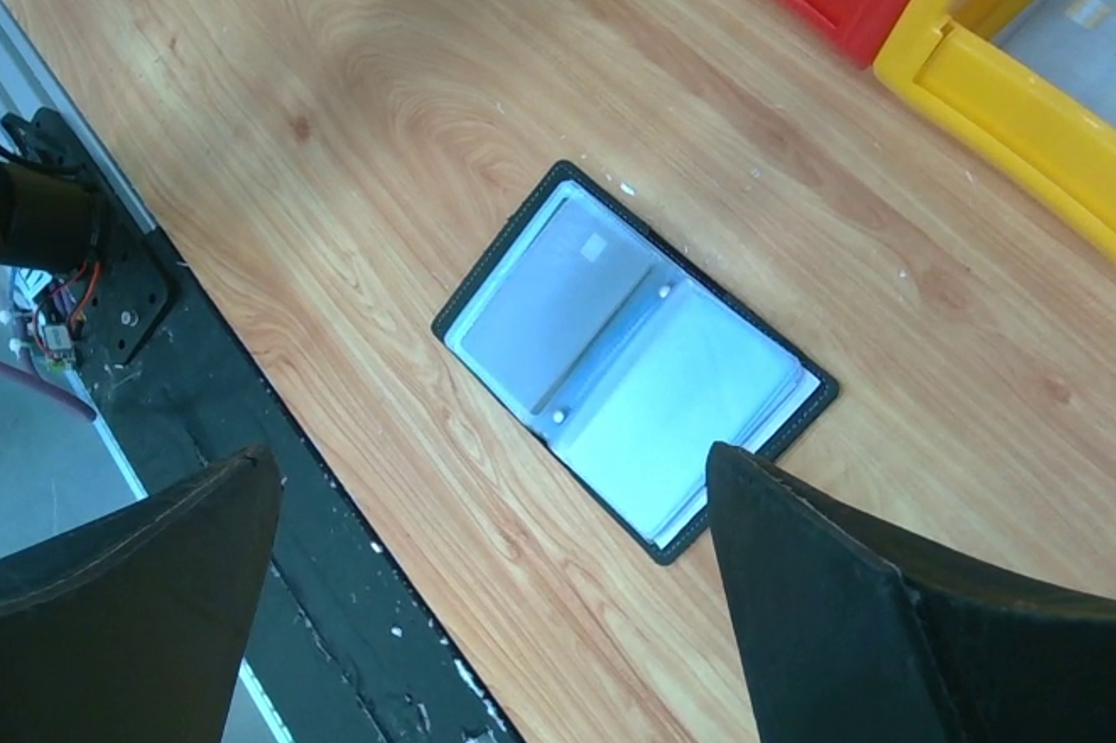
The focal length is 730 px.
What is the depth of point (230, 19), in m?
0.437
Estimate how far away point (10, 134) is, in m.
0.505
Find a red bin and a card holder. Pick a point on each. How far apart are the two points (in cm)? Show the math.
Red bin: pixel (848, 5), depth ≈ 24.4 cm
Card holder: pixel (625, 357), depth ≈ 31.1 cm
Gap in the image plane ≈ 13.4 cm
Depth gap = 31.1 - 24.4 = 6.7 cm
Straight-line distance = √(gap in the image plane² + depth gap²) = √(13.4² + 6.7²) = 15.0 cm
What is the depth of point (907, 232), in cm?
26.9
